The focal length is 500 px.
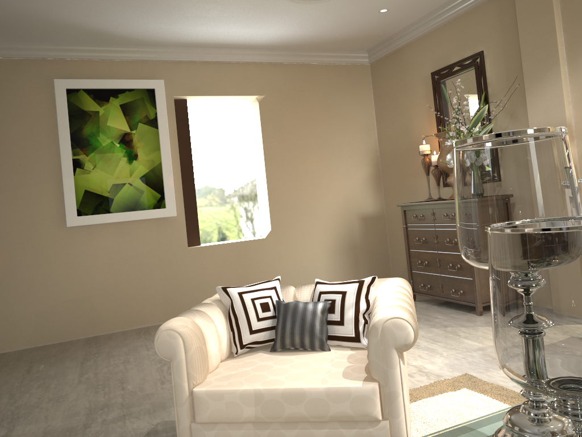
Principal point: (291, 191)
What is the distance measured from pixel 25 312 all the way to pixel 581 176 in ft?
13.3

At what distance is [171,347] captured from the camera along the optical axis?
1.61 meters

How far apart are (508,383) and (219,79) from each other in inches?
134

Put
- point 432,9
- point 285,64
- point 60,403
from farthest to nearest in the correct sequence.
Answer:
point 285,64 → point 432,9 → point 60,403

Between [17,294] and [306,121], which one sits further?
[306,121]

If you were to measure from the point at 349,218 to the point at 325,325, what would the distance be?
324cm

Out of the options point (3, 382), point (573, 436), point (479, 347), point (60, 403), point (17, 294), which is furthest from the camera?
point (17, 294)

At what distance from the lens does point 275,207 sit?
473cm

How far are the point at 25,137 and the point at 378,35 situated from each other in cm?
318

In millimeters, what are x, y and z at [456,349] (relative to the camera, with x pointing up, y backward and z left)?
(-877, -2795, -920)

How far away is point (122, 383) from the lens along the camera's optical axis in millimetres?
2795

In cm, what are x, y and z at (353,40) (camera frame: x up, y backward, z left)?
(143, -478, -59)

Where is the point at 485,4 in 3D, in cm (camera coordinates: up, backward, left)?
(140, -377, -145)

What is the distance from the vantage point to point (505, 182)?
1014mm

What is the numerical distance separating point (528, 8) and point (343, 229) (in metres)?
2.52

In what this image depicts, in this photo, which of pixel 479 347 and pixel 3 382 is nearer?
pixel 479 347

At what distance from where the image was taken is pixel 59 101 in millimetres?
4002

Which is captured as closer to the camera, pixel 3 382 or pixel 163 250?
pixel 3 382

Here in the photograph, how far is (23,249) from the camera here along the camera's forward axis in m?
3.89

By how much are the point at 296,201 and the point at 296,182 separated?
18 cm

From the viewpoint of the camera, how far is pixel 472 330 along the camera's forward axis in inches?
124

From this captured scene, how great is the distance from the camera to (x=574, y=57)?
3.15 m

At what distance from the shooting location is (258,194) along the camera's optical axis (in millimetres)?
4947
